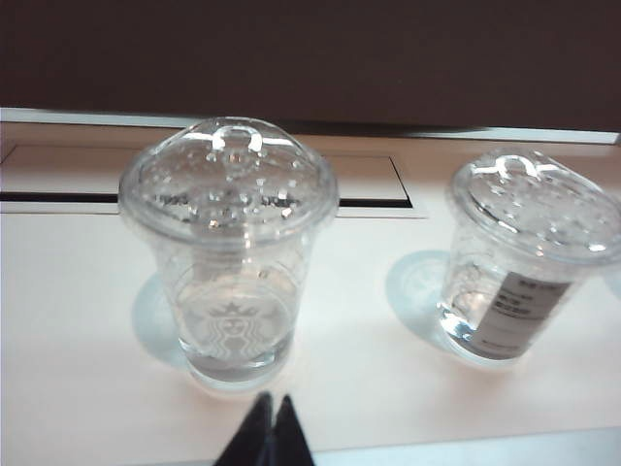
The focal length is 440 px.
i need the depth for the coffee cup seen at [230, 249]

Approximately 6.9 in.

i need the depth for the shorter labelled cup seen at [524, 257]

Approximately 8.5 in.

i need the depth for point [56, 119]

Approximately 18.4 in.

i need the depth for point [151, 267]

Approximately 12.7 in.

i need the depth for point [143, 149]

Approximately 17.7 in.

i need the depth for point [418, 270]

Approximately 13.7 in.

